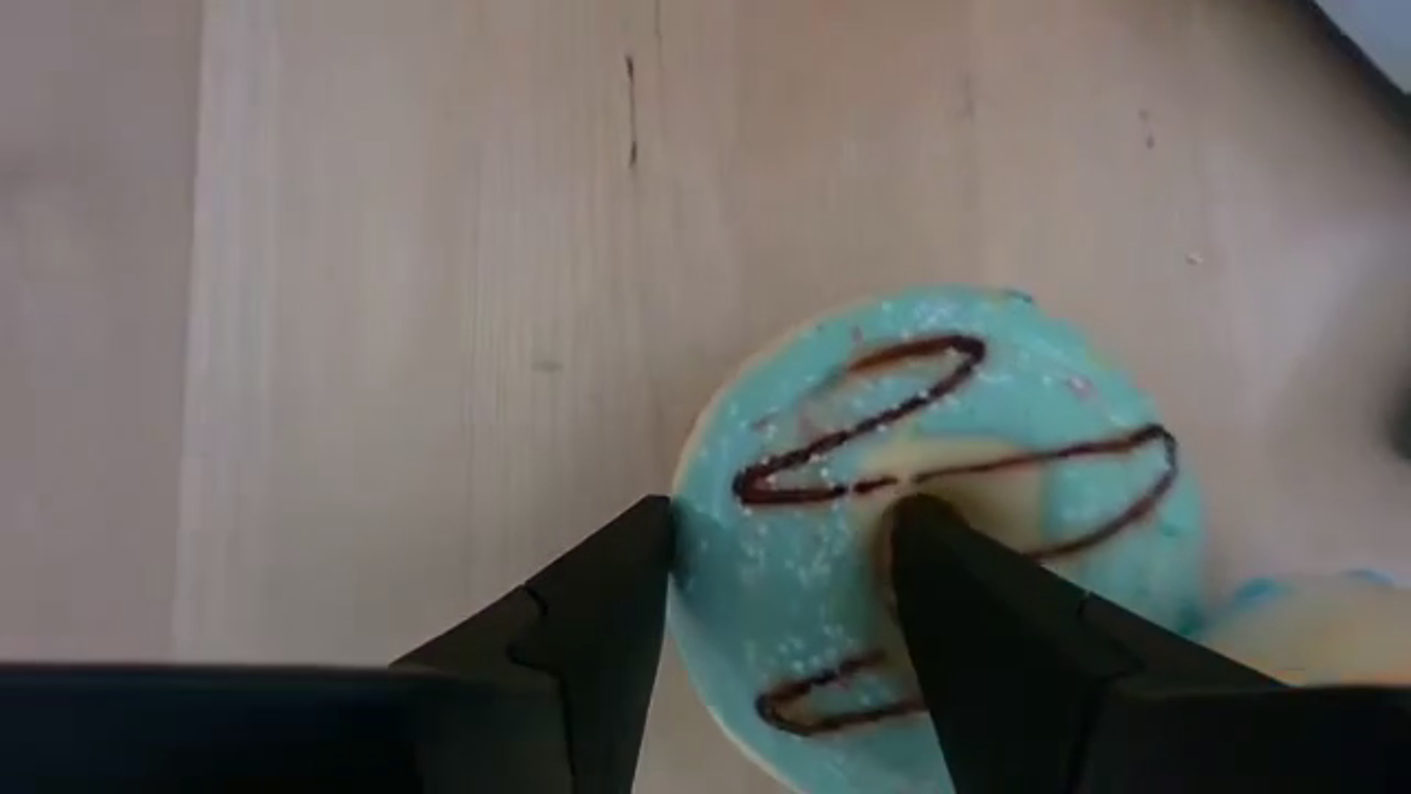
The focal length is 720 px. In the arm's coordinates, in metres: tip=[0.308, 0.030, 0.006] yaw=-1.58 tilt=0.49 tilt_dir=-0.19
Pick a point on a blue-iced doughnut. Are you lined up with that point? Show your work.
Blue-iced doughnut: pixel (1072, 422)
Going straight down, the gripper lands at: (778, 528)
Gap right in the picture ≈ 0.041 m
Gap up in the picture ≈ 0.015 m
Picture right, in the arm's axes = (cos(yaw), sin(yaw)) = (cos(-1.58), sin(-1.58)) = (-0.009, -1.000)
Picture up, in the arm's axes = (-sin(yaw), cos(yaw)) = (1.000, -0.009)
Move = gap right × picture right + gap up × picture up = 0.041 × (-0.009, -1.000) + 0.015 × (1.000, -0.009) = (0.015, -0.041) m
Goal = tip + move = (0.308, 0.030) + (0.015, -0.041) = (0.323, -0.011) m
Distance to move = √(0.015² + (-0.041)²) = 0.044 m
Lined up (within 0.02 m)? 0.044 ≥ 0.02, so no
